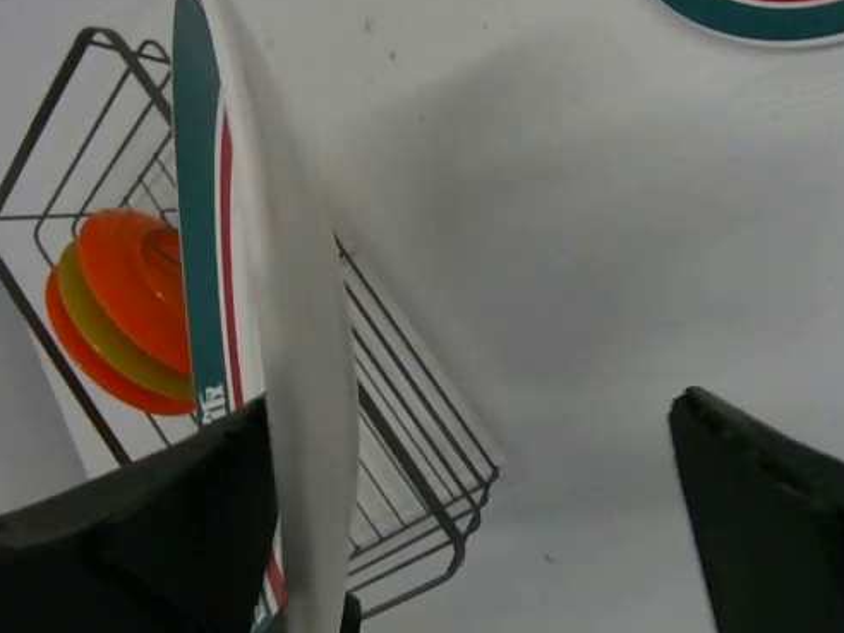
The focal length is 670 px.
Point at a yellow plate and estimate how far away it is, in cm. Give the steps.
Location: (93, 323)
Edge pixels: (58, 266), (169, 397)
Span in pixels = √((169 - 58)² + (397 - 266)²) = 172 px
Physical span ≈ 11.3 cm
Depth = focal length × physical span / span in pixels = 670 × 11.3 / 172 = 44.0 cm
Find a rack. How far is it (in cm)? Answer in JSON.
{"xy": [429, 465], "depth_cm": 50.7}
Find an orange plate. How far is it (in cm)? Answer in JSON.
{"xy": [127, 247], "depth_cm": 45.1}
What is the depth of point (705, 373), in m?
0.398
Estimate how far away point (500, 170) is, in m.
0.427
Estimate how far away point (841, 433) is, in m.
0.371
